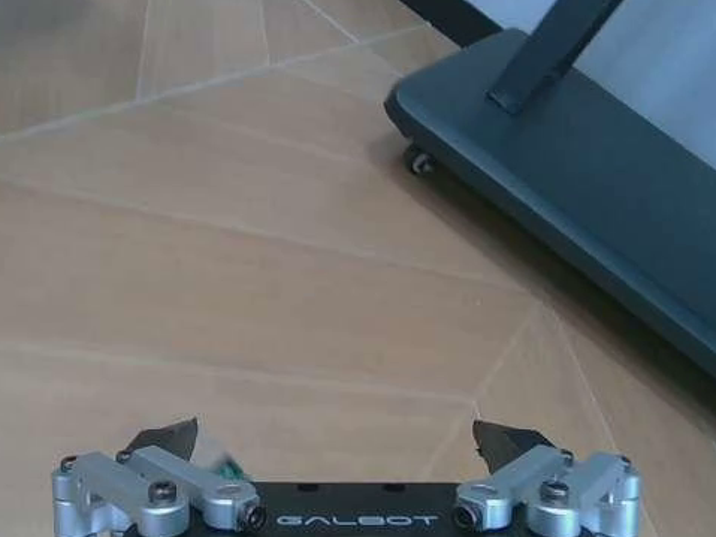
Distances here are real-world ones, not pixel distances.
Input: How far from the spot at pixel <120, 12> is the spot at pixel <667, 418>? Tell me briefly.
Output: About 68.5 centimeters, straight-line.
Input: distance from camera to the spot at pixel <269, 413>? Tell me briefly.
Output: Around 37.4 centimeters.
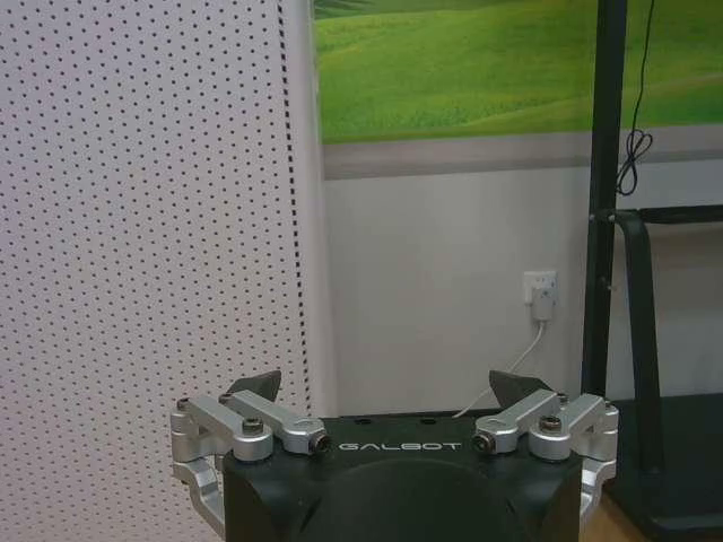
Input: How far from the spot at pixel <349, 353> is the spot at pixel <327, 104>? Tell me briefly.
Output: About 62.6 centimeters, straight-line.
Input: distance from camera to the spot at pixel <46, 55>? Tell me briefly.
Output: Around 53.8 centimeters.
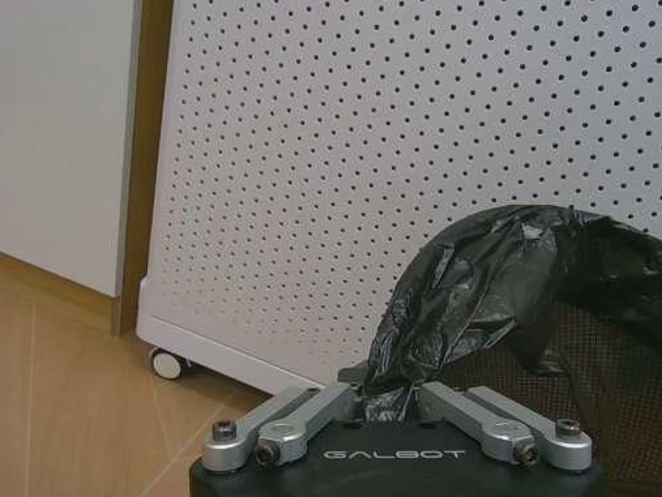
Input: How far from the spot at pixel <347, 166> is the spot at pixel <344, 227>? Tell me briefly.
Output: About 6.6 centimeters, straight-line.
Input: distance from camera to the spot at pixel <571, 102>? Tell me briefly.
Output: Around 43.9 centimeters.
